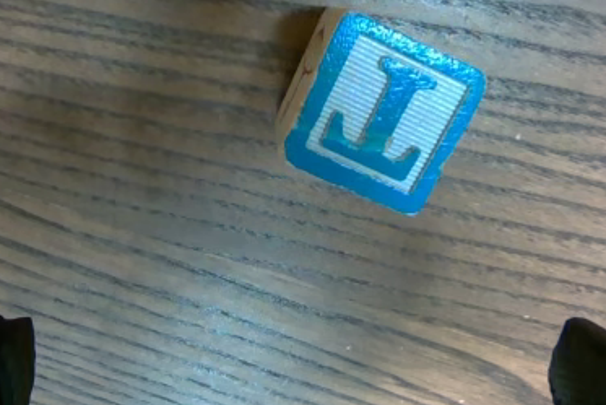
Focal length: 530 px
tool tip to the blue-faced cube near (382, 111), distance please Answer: Around 4.7 cm
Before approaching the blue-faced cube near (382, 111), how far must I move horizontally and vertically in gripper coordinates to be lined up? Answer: Right by 2.1 cm, then up by 3.8 cm
